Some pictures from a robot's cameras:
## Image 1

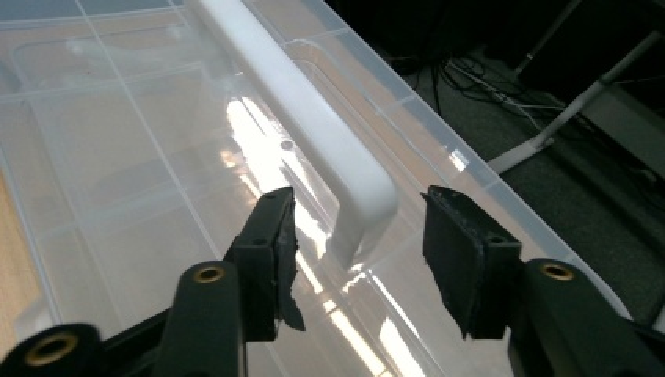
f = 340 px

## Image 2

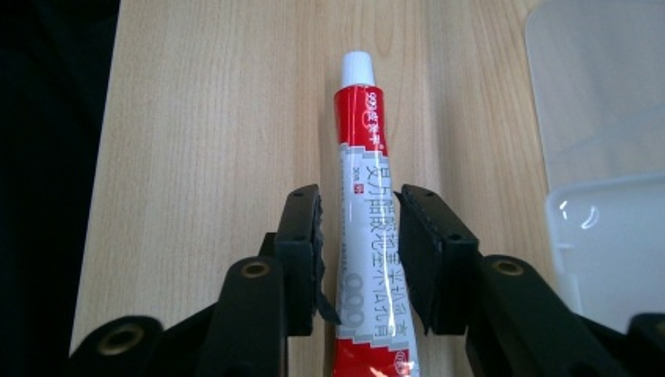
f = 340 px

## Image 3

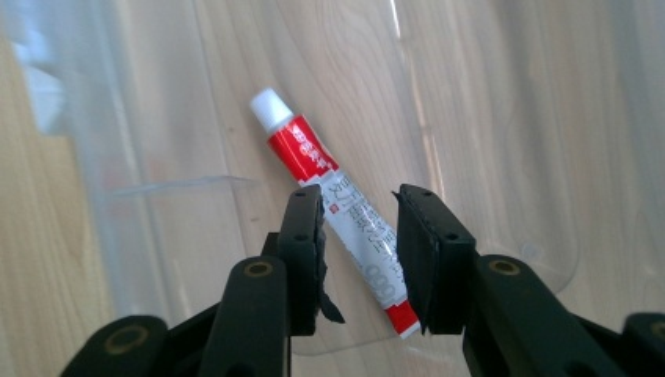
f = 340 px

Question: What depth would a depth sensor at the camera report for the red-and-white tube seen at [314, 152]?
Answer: 15 centimetres.

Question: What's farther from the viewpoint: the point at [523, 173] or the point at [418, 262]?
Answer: The point at [523, 173].

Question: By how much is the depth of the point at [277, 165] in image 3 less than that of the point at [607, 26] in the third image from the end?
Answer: 130 centimetres.

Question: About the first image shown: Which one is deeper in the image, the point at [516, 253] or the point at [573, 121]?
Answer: The point at [573, 121].

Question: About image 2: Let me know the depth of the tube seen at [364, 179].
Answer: 13 centimetres.

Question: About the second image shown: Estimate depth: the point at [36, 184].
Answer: 15 centimetres.

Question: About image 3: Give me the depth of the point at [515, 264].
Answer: 7 centimetres.

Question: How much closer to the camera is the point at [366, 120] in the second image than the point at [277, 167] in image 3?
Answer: 4 centimetres.

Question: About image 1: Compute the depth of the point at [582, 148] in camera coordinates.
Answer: 163 centimetres.

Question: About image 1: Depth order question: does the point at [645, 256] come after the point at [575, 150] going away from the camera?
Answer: No.

